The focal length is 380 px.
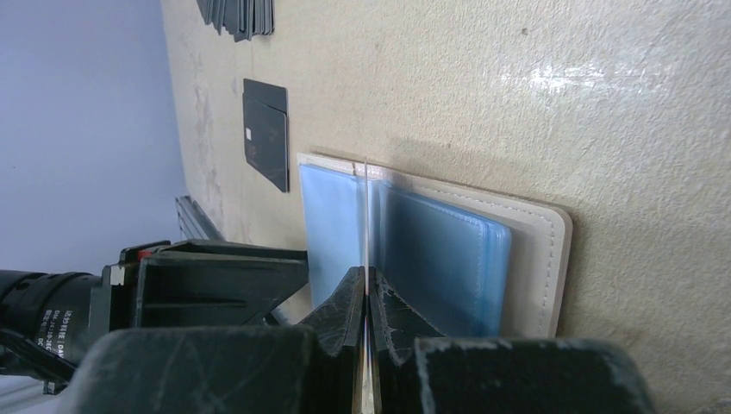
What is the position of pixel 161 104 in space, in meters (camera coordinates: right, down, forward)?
(-0.361, -0.184, 0.636)

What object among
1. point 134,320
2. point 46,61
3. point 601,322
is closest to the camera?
point 601,322

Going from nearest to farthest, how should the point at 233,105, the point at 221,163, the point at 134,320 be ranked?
the point at 134,320 → the point at 233,105 → the point at 221,163

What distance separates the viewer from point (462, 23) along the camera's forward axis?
0.117 metres

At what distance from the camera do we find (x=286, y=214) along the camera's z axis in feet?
0.881

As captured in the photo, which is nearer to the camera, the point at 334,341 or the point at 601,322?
the point at 334,341

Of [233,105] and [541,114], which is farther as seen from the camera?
[233,105]

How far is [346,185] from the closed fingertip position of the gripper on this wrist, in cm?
4.8

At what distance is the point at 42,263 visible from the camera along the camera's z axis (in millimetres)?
603

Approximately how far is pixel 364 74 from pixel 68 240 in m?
0.683

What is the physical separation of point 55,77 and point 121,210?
222 millimetres

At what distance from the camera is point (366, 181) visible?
0.554ft

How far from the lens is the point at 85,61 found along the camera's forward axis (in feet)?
1.844

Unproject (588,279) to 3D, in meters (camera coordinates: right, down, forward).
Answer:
(0.057, 0.018, 0.098)

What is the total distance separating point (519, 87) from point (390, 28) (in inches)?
2.53

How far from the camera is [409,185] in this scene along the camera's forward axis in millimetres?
148

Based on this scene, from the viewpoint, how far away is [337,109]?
188 millimetres

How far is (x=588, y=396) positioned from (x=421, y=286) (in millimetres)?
120

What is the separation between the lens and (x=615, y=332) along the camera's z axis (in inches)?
3.71

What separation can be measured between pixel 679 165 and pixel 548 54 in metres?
0.041

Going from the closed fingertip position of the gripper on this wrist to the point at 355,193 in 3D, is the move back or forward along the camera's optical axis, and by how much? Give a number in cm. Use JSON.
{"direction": "forward", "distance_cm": 2.4}

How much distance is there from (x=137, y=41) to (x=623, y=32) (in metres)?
0.708

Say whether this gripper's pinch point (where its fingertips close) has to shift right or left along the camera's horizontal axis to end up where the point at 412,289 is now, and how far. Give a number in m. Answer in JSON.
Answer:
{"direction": "right", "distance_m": 0.018}

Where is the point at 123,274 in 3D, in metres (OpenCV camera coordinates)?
(-0.121, 0.030, 0.181)

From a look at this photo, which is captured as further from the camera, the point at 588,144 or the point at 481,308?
the point at 481,308

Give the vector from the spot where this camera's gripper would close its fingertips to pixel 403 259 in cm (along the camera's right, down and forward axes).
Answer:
(1.5, -0.7, 0.8)

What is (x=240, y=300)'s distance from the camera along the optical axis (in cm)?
19.6
